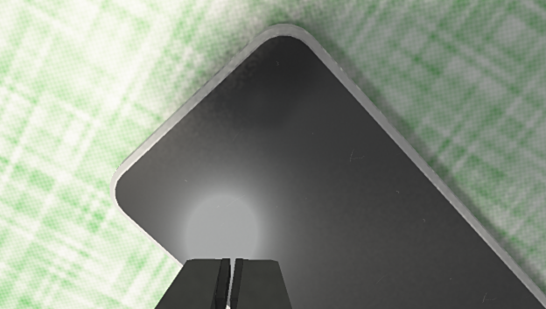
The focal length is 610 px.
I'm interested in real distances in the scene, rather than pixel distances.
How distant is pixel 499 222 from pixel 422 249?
0.026 meters

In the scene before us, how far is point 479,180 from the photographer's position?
7.03 inches

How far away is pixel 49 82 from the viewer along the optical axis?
17.0 cm

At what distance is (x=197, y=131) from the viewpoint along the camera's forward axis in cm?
16.6

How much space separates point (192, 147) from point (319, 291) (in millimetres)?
59

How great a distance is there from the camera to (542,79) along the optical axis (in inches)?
6.60

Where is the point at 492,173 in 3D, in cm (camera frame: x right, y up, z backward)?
(6.3, -0.6, -17.8)

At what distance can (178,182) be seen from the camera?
17.1 cm

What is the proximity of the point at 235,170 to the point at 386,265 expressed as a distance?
0.053 metres

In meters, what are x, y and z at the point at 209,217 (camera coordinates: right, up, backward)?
(-0.018, -0.018, -0.175)

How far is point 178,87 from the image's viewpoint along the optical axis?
6.69 inches

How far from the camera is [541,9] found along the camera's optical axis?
161mm

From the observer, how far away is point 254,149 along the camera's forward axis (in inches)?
6.59

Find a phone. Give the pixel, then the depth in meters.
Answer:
[340, 224], 0.175 meters
